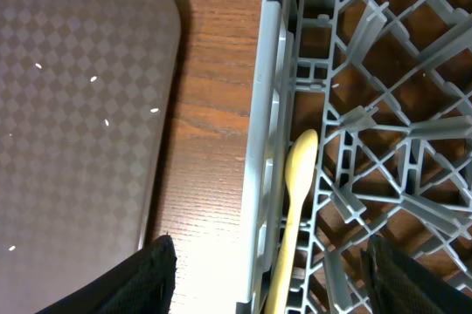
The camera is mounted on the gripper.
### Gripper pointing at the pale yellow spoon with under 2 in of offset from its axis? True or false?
True.

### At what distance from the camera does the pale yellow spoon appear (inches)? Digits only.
8.2

